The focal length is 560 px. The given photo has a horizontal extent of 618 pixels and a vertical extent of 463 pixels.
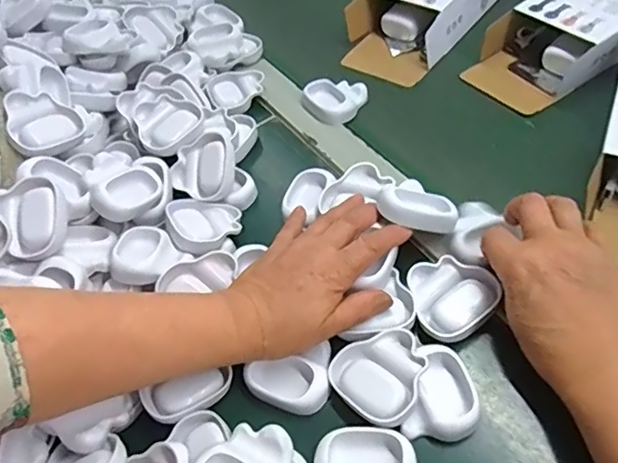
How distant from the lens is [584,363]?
0.321m

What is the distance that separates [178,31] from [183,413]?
44.9cm

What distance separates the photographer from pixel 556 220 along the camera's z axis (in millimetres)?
366

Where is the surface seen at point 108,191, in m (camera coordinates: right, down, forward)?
(-0.167, -0.033, 0.467)

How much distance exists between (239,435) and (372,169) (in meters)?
0.247

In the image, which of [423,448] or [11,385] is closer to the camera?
[11,385]

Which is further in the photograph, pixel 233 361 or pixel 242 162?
pixel 242 162

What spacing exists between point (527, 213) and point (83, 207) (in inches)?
13.47

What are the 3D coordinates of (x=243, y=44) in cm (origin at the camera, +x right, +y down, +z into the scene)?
(-7.3, -20.9, 63.3)

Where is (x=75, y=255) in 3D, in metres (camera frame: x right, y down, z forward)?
(-0.183, 0.019, 0.440)

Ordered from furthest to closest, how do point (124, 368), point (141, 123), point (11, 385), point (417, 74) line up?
point (417, 74) → point (141, 123) → point (124, 368) → point (11, 385)

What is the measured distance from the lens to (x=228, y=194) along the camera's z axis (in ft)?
1.641

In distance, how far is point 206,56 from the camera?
2.030ft

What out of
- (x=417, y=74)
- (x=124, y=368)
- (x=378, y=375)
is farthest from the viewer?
(x=417, y=74)

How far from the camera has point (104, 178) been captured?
0.472 metres

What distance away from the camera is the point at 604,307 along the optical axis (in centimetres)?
33.4

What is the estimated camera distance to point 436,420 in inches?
13.76

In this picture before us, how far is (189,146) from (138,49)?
0.487 feet

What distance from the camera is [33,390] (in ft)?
1.013

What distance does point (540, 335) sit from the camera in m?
0.342

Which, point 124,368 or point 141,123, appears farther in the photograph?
point 141,123

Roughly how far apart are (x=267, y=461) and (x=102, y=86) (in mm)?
408

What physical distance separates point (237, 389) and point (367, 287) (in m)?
0.118
